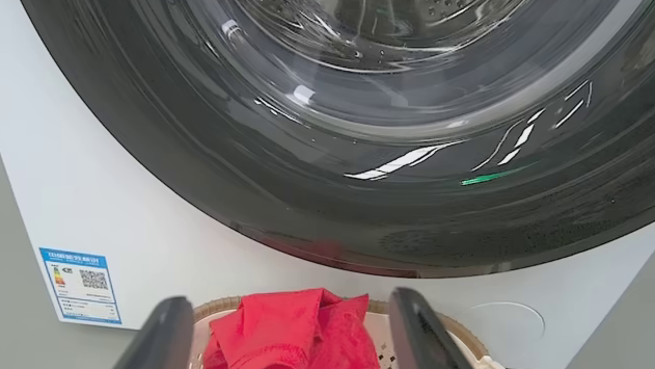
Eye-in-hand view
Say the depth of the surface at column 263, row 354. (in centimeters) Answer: approximately 33.6 centimeters
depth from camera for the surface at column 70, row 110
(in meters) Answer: approximately 0.366 meters
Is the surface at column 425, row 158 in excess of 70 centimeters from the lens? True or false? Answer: false
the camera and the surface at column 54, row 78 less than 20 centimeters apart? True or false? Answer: false
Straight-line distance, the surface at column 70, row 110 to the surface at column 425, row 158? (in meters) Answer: approximately 0.261 meters
